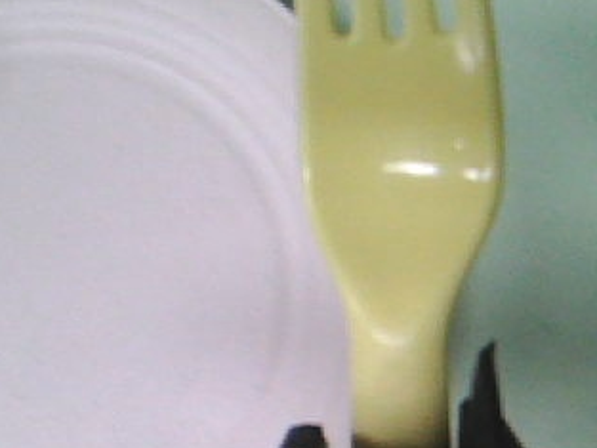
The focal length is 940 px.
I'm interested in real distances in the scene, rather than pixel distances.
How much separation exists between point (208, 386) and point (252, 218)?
0.051m

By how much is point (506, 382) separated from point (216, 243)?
9.5cm

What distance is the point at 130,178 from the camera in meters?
0.288

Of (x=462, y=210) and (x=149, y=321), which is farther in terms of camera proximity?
(x=149, y=321)

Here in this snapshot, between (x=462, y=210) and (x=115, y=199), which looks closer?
(x=462, y=210)

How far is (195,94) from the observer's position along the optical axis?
0.946 feet

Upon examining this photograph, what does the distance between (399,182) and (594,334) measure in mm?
173

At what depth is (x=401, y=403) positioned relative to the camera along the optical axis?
0.109 metres

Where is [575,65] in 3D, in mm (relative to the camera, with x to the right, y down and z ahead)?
(82, -47, 275)

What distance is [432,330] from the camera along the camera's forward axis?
0.112 metres

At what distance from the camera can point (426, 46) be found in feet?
0.389

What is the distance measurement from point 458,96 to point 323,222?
0.076ft

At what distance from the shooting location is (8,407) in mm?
285

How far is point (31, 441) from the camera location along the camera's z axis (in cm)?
28.3

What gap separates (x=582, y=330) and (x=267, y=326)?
92 mm

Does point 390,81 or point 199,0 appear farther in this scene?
point 199,0

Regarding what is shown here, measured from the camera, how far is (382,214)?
0.114 metres

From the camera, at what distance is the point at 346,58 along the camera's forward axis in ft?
0.391

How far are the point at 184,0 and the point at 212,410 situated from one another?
0.404 ft

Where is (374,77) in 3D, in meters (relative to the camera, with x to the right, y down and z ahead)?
(0.010, -0.018, 0.118)

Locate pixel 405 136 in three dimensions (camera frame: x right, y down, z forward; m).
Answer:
(0.013, -0.011, 0.115)
